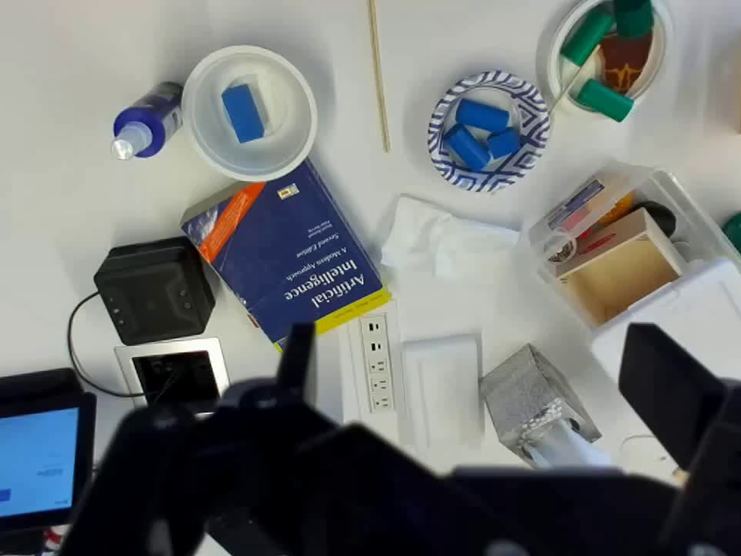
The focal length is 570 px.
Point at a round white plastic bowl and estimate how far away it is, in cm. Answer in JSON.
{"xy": [262, 159], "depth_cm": 70.4}
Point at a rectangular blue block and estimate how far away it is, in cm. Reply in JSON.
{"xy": [238, 101], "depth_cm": 67.8}
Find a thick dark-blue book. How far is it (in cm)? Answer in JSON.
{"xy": [269, 234], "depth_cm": 75.1}
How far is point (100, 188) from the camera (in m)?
0.753
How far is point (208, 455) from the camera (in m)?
0.110
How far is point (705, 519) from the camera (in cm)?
7.5
